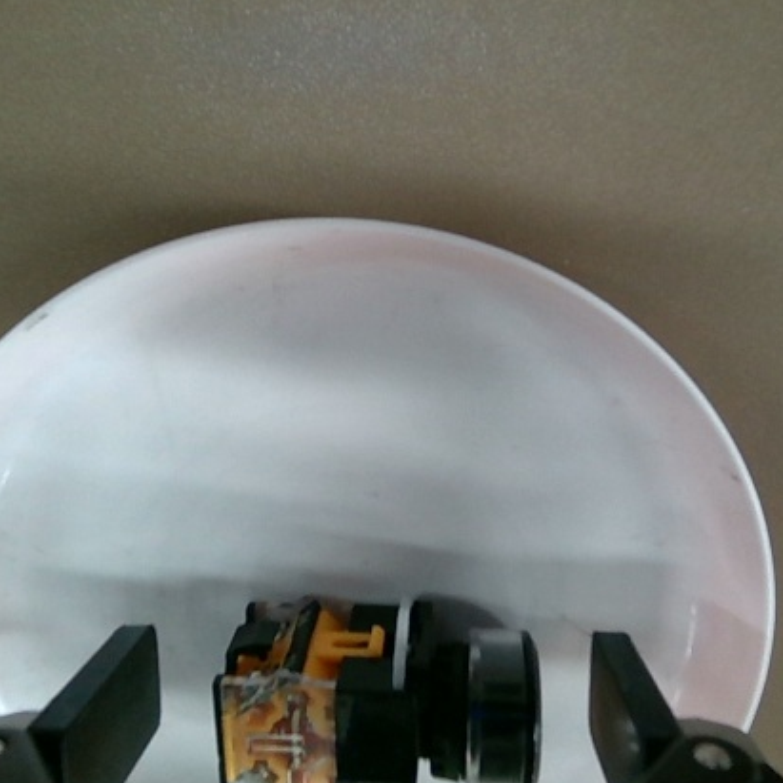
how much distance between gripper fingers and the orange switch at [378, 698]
2.1 centimeters
